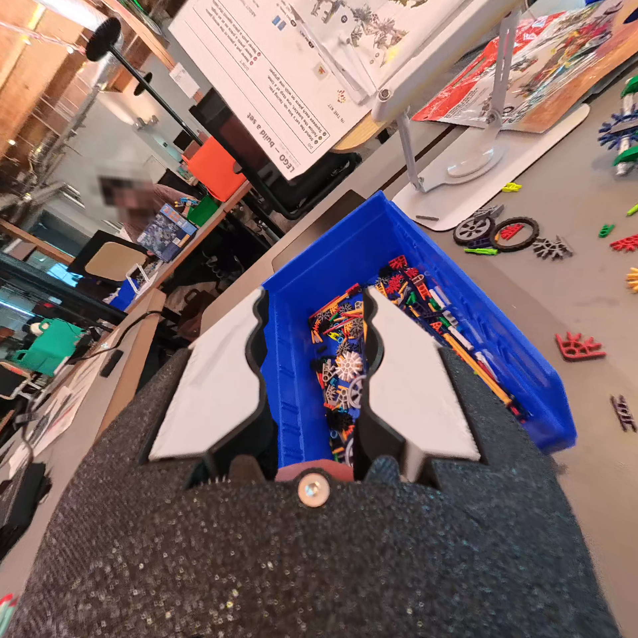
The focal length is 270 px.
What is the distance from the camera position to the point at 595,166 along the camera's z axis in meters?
0.288

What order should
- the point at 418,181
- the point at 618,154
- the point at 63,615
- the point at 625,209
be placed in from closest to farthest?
the point at 63,615
the point at 625,209
the point at 618,154
the point at 418,181

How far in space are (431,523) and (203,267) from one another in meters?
2.349

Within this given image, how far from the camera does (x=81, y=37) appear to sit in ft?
14.258

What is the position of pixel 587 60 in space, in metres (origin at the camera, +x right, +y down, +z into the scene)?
(0.351, -0.338, 0.350)

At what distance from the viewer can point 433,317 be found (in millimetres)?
302

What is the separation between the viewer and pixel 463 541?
4.5cm

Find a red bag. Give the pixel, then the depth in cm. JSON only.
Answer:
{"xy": [518, 75], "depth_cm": 43.8}

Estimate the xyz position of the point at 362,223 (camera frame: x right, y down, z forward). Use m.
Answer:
(0.058, -0.127, 0.355)

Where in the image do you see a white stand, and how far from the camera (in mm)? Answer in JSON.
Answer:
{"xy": [452, 162], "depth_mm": 420}

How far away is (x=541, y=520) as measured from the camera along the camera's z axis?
51 mm

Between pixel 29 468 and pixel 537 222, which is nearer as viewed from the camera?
pixel 537 222

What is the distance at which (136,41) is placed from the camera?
15.474 feet

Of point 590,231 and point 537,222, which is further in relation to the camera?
point 537,222

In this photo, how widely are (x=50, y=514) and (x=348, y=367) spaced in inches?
16.71

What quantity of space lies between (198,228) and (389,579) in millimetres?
2062

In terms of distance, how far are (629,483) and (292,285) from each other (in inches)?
14.30

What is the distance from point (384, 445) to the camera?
70mm

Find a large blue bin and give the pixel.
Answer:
(518, 376)

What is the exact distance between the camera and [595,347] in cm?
20.8

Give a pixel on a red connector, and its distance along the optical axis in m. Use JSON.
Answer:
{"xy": [578, 346], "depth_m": 0.216}

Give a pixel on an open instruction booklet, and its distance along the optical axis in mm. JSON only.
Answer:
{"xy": [276, 69], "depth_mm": 322}
